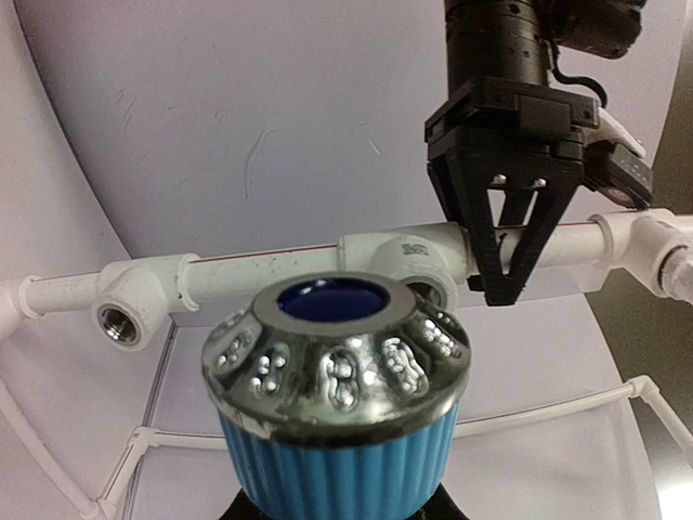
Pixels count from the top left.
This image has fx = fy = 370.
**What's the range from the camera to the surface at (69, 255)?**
17.9 inches

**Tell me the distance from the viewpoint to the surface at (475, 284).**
7.3 inches

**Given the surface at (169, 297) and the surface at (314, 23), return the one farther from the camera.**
The surface at (314, 23)

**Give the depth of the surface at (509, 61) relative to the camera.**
5.9 inches

